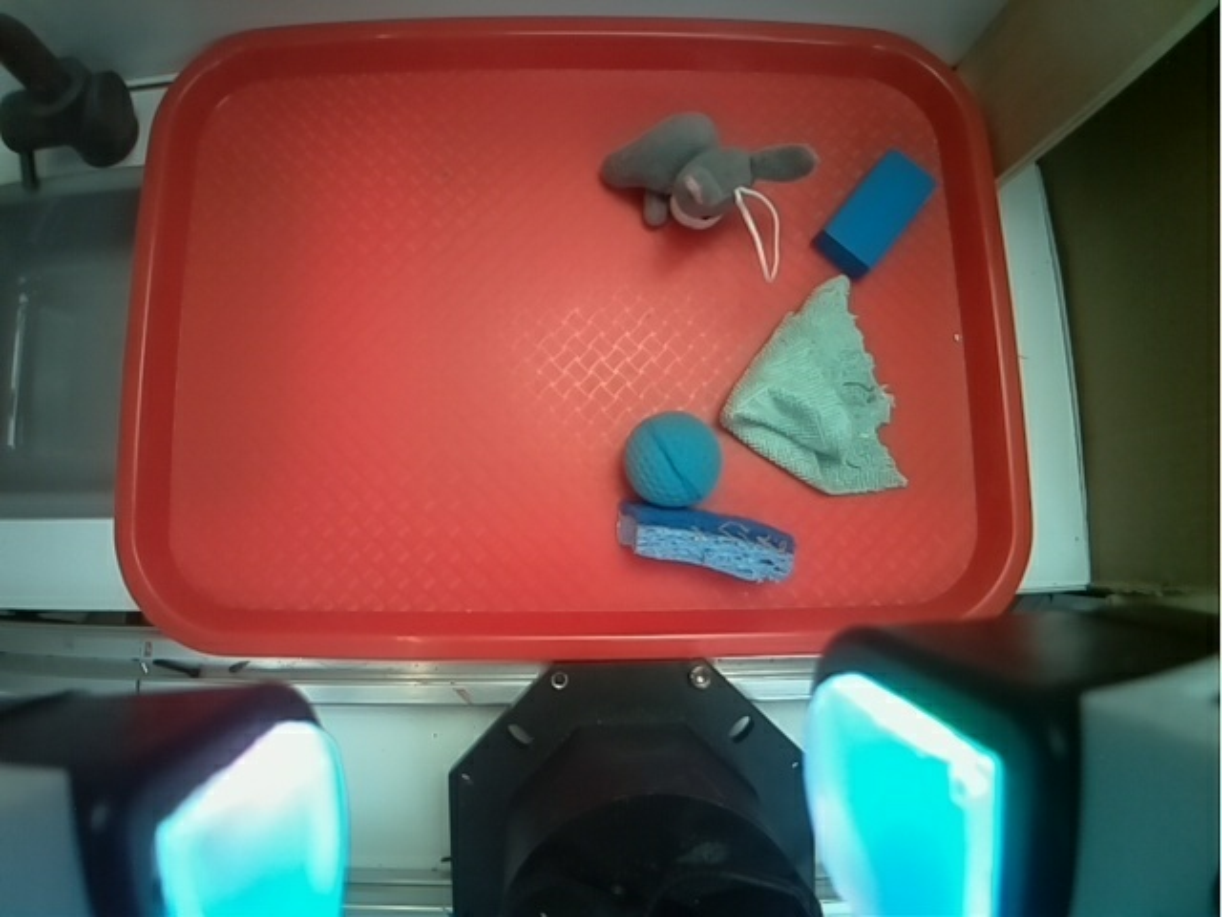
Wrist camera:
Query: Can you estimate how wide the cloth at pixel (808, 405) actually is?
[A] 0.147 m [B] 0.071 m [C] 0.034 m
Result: [B]
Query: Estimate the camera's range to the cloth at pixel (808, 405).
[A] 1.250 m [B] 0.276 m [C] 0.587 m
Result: [B]
